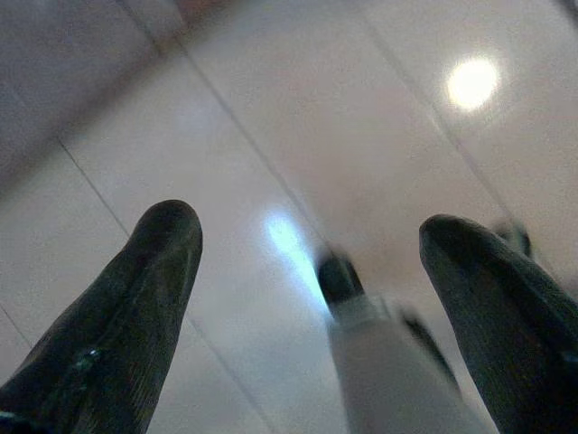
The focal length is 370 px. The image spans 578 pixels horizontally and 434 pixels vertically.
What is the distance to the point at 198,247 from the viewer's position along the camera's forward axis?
3.99 inches

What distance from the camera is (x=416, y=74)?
2.102 ft

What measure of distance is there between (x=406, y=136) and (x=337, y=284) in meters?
0.287

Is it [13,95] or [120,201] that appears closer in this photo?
[13,95]

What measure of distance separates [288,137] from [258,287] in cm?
27.5

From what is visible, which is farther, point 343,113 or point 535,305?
point 343,113

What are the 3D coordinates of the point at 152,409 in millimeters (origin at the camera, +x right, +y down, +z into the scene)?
(-29, 40, 77)

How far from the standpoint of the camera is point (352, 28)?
0.646 metres

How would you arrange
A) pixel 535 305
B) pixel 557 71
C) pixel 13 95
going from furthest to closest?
pixel 557 71
pixel 13 95
pixel 535 305

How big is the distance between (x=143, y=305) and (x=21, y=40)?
512 mm

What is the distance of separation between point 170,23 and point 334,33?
0.919ft

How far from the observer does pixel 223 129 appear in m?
0.665

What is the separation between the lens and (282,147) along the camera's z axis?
25.88 inches

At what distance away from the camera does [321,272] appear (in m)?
0.645

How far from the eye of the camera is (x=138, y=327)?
6.6cm

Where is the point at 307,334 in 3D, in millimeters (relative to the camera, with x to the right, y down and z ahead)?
(30, 209, 653)

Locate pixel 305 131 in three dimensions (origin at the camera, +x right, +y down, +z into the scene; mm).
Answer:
(27, -153, 654)

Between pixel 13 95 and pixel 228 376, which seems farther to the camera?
pixel 228 376

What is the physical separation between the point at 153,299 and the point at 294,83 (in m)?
0.638

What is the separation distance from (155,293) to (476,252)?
69mm

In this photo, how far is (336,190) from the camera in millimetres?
650

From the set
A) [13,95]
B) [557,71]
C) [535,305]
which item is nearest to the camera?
[535,305]

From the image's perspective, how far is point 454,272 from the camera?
0.086 metres
